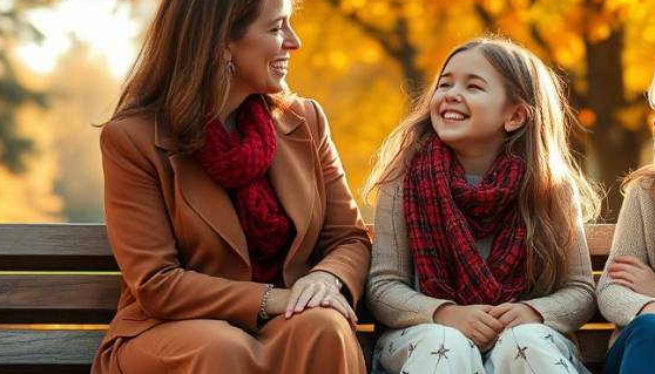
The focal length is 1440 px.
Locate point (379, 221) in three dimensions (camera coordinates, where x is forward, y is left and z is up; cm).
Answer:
(428, -16, -10)

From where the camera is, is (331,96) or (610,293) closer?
(610,293)

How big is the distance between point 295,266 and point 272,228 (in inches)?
5.7

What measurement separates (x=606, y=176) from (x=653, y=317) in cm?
1083

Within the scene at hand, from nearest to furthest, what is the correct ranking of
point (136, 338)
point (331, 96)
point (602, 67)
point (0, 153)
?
point (136, 338) < point (602, 67) < point (331, 96) < point (0, 153)

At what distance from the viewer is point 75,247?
174 inches

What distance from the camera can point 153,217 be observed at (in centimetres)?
408

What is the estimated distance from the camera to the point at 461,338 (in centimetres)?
376

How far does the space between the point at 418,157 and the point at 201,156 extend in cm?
65

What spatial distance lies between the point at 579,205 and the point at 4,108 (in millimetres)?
31277

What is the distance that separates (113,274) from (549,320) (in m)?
1.36

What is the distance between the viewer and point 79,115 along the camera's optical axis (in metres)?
59.3

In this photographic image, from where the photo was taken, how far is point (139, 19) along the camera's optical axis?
21400 mm

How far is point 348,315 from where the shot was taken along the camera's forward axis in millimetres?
3885

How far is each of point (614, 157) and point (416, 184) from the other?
34.4 ft

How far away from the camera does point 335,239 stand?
4.33 meters

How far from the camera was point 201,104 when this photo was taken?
4104 mm

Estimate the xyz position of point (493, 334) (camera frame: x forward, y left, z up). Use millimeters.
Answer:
(3939, -456, -408)

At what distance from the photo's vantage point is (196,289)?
395 centimetres

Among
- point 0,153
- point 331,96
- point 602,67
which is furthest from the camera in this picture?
point 0,153

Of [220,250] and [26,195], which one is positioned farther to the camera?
[26,195]

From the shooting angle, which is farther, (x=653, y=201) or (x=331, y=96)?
(x=331, y=96)

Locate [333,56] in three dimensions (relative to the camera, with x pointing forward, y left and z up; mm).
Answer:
(18002, -83, 1625)
